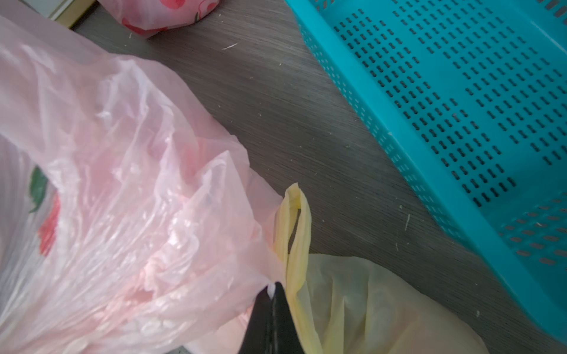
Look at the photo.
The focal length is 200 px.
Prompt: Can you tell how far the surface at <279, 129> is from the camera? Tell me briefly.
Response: The range from the camera to the surface at <279, 129> is 251mm.

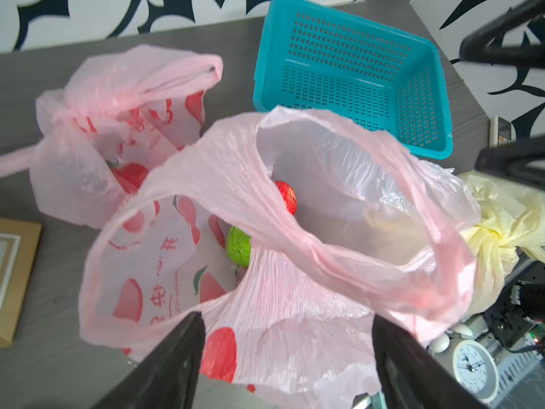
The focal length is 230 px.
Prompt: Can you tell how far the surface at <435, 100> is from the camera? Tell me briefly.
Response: The range from the camera to the surface at <435, 100> is 422mm.

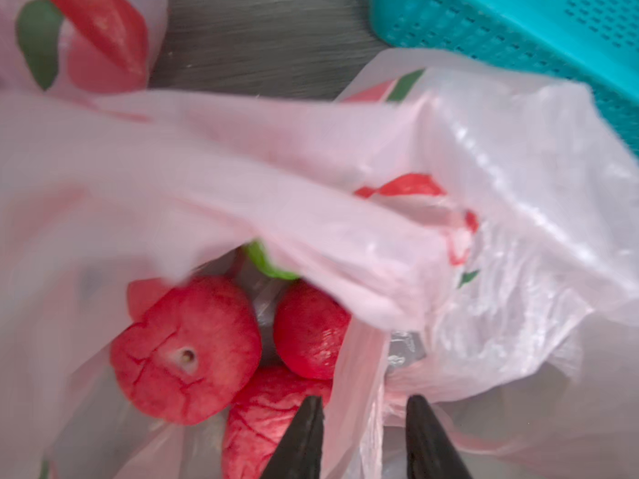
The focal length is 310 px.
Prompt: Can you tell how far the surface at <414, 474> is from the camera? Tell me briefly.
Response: The range from the camera to the surface at <414, 474> is 77mm.

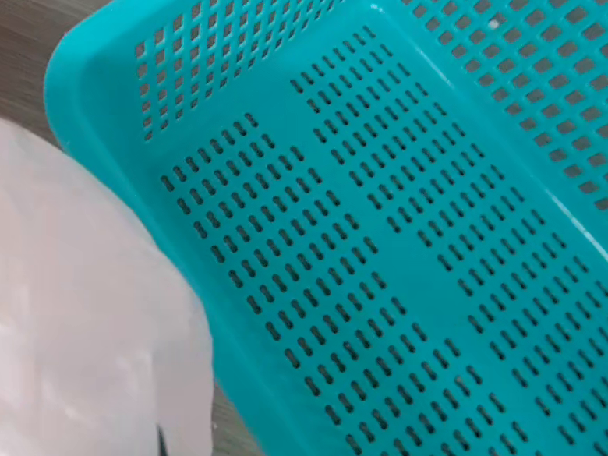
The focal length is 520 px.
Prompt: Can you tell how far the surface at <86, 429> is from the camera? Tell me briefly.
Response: The range from the camera to the surface at <86, 429> is 73mm.

